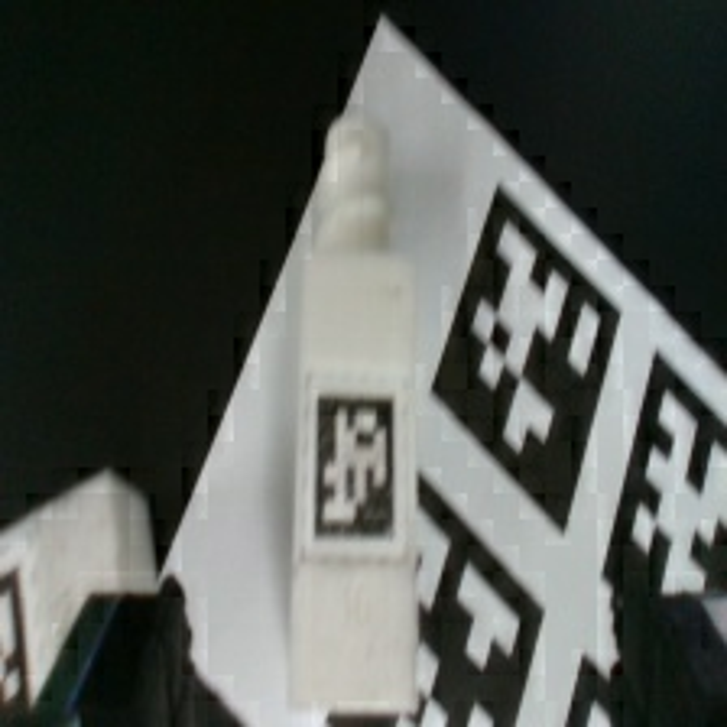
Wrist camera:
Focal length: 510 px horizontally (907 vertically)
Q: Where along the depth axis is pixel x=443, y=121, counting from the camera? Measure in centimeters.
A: The z-distance from the camera to pixel x=443, y=121 is 17.8 cm.
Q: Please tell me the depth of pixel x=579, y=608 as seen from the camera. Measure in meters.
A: In this image, the depth of pixel x=579, y=608 is roughly 0.157 m.
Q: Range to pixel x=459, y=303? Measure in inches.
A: The camera sees pixel x=459, y=303 at a depth of 6.6 in.
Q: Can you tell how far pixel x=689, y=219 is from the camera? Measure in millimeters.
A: The distance between the lens and pixel x=689, y=219 is 183 mm.
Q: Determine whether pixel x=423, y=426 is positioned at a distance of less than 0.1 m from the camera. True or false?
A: false
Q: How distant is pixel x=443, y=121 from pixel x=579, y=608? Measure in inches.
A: In the real scene, pixel x=579, y=608 and pixel x=443, y=121 are separated by 3.9 in, point to point.
